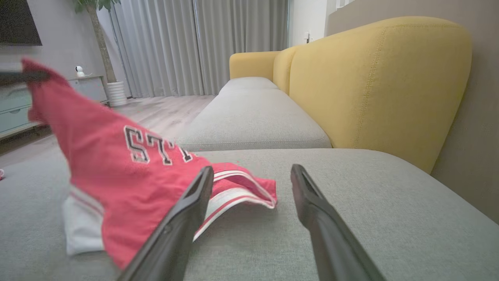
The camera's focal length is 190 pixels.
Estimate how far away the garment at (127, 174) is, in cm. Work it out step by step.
True span ≈ 16.8 cm
Edges: (90, 250), (149, 131)
Apparent span = √((149 − 90)² + (250 − 131)²) = 133 px
Depth = focal length × true span / apparent span = 190 × 16.8 / 133 = 24.0 cm
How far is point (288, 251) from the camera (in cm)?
21.3
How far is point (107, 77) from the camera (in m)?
2.945
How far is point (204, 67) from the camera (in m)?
3.524
